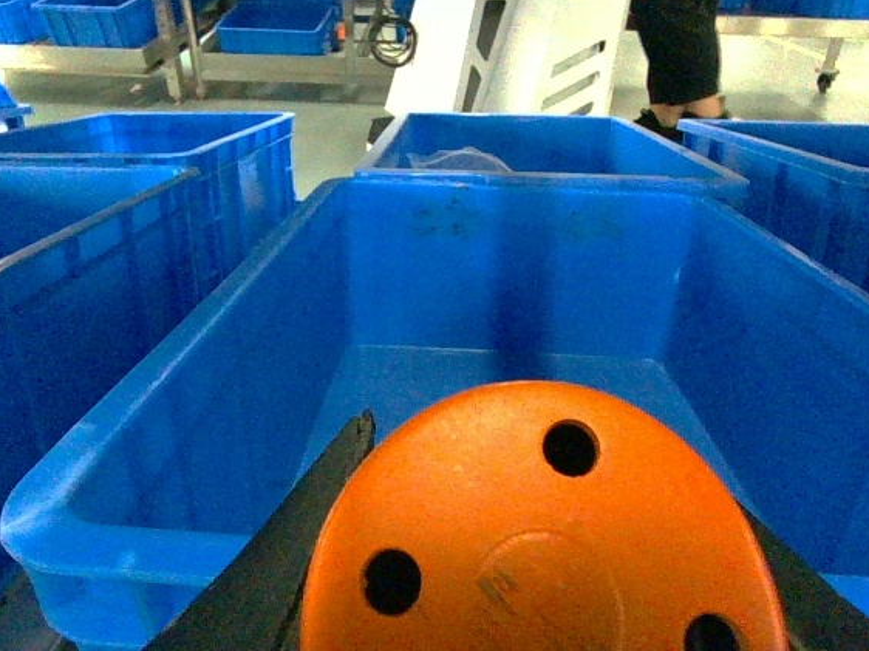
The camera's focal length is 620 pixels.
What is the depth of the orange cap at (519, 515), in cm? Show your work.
True span ≈ 4.3 cm
Endpoints: (327, 515), (746, 515)
Span in pixels = 746 - 327 = 419 px
Depth = focal length × true span / span in pixels = 620 × 4.3 / 419 = 6.4 cm
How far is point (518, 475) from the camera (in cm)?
6.3
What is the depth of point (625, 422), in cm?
6.7
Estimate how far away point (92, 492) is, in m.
0.175
